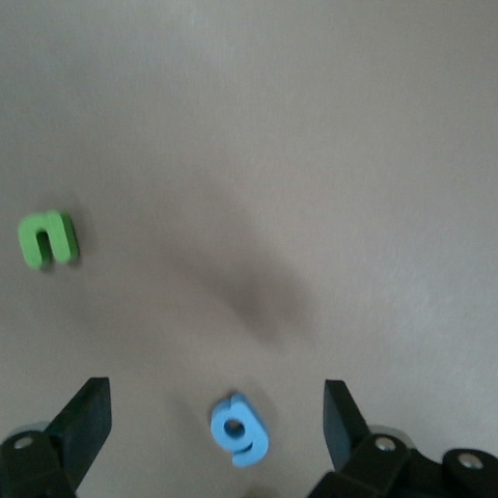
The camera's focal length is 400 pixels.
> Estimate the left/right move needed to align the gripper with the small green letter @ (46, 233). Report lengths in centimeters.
8.3 left
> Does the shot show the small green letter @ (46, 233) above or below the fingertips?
above
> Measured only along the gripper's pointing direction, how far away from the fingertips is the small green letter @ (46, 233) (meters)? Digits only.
0.033
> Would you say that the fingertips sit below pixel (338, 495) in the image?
no
